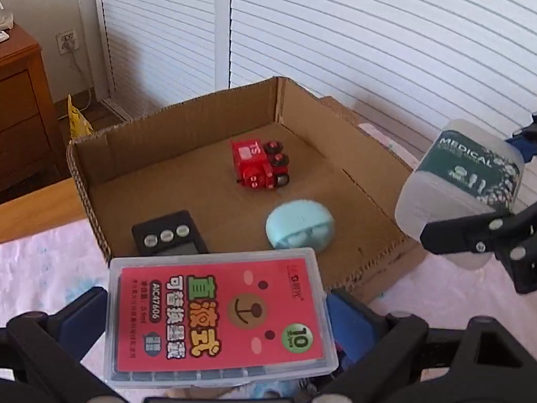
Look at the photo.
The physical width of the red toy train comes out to 52 millimeters.
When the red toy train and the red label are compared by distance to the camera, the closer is the red label.
